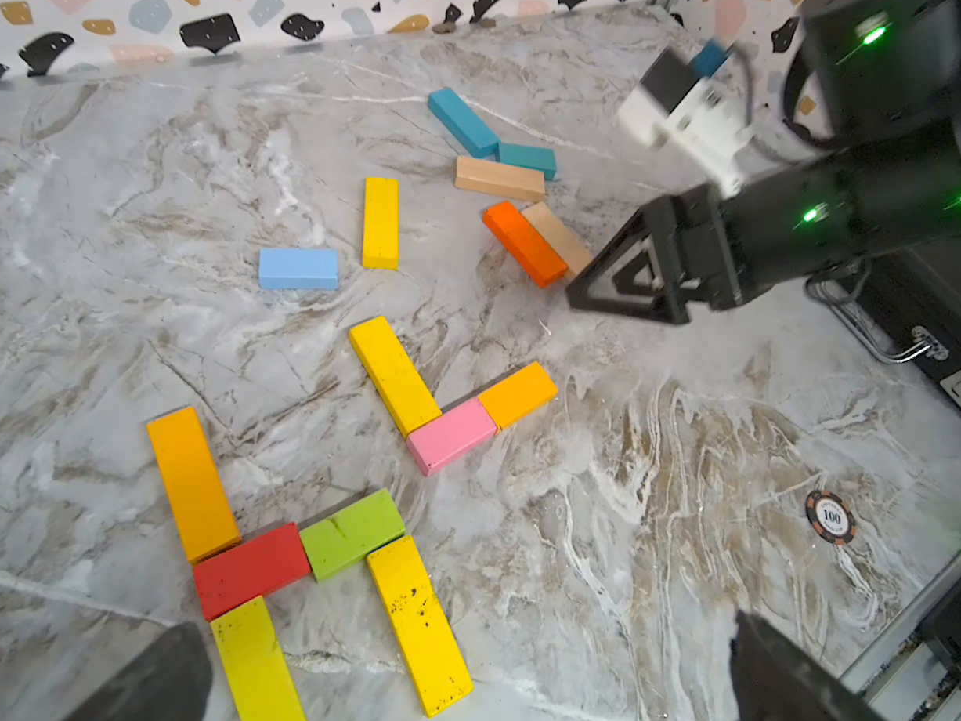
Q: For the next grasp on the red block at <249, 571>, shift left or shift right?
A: It's left for the red block at <249, 571>.
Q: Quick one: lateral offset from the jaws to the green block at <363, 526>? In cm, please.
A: It's 6.5cm left.
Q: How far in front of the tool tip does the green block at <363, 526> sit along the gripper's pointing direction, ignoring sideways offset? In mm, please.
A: Roughly 186mm.
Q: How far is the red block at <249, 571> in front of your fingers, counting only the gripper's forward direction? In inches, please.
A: Close to 6.2in.
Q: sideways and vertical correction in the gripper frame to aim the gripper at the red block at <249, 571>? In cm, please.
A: Move the gripper 12.7cm left and 15.9cm down.
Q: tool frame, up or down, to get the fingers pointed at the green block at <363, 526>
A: It's down in the gripper's frame.
